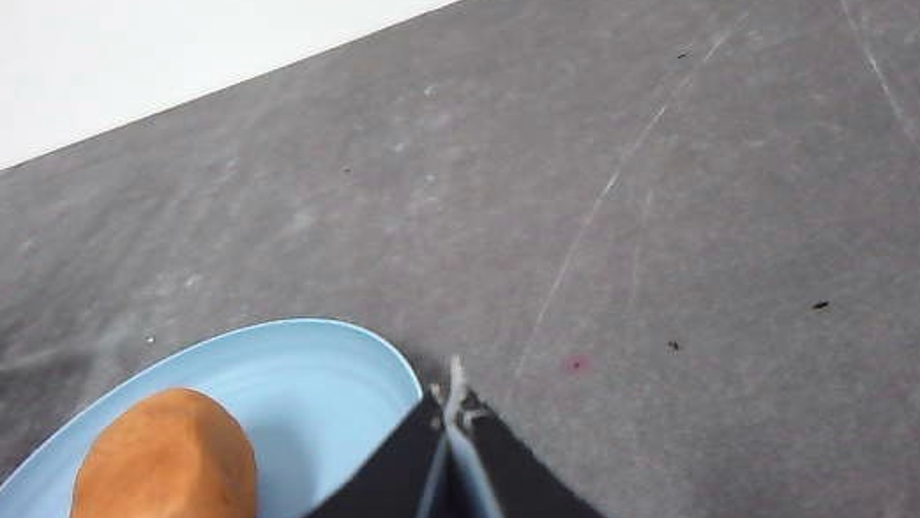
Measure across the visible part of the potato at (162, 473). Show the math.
Physical size ~ 6.0 cm
Endpoints: (76, 475), (256, 471)
Size in pixels = sqrt((256 - 76)**2 + (475 - 471)**2) = 180 px
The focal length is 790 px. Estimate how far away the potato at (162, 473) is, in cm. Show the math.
Distance = focal length * physical size / size in pixels = 790 * 6.0 / 180 = 26.3 cm
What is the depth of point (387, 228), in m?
0.441
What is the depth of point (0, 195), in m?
0.770
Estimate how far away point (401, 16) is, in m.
0.744
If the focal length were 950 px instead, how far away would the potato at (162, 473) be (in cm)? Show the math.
Distance = focal length * physical size / size in pixels = 950 * 6.0 / 180 = 31.7 cm
